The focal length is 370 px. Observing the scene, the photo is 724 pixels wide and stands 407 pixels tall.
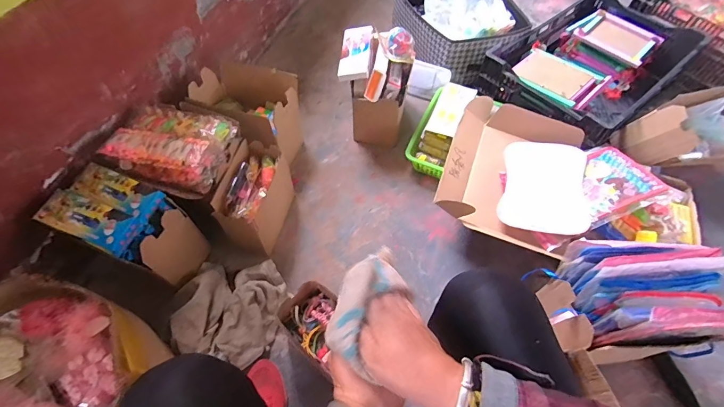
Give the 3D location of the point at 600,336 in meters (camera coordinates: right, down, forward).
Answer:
(0.401, 0.225, 0.619)

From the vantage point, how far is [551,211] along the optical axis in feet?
2.746

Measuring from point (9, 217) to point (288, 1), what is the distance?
1145mm

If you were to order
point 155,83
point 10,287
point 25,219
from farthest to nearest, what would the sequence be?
point 155,83 → point 25,219 → point 10,287

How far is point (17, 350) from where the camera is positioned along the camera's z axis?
0.561 m

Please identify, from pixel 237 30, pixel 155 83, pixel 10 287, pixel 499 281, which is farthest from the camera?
pixel 237 30

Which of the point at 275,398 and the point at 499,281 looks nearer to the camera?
the point at 499,281

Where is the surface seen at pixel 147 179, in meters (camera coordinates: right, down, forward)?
(-0.457, -0.051, 0.784)

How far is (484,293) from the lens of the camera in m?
0.423

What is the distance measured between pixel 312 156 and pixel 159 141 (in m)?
0.419

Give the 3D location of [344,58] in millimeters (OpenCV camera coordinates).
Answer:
(-47, -381, 964)

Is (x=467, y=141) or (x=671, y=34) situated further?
(x=671, y=34)

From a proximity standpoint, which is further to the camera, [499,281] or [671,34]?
[671,34]

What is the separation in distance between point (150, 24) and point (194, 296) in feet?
2.072

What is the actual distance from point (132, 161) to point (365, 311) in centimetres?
65.8

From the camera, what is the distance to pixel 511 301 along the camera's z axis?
1.373 ft

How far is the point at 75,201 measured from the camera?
68.1cm

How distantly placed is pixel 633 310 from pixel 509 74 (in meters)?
0.736

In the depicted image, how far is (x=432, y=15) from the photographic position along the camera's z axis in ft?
4.163

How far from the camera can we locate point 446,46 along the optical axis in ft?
3.752

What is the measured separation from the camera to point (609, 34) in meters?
1.204

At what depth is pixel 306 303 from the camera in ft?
2.408

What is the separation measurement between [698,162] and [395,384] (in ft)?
3.545
